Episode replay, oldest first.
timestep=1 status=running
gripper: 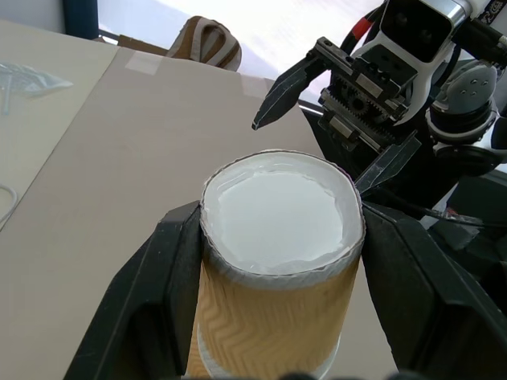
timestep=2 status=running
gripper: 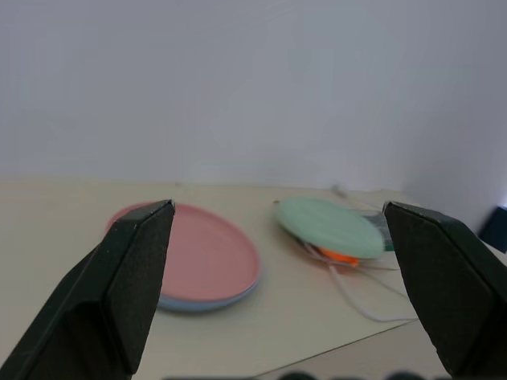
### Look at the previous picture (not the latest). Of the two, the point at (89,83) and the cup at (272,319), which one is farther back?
point at (89,83)

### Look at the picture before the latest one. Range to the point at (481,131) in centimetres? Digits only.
33.1

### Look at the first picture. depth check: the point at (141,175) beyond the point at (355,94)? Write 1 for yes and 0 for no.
1

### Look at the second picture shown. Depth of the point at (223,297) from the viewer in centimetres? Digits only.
33.1

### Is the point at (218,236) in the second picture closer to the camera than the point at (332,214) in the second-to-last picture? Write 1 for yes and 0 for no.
0

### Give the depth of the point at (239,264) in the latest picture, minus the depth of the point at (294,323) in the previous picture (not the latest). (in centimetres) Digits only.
32.2

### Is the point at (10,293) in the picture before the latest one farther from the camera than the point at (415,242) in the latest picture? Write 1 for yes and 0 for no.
1

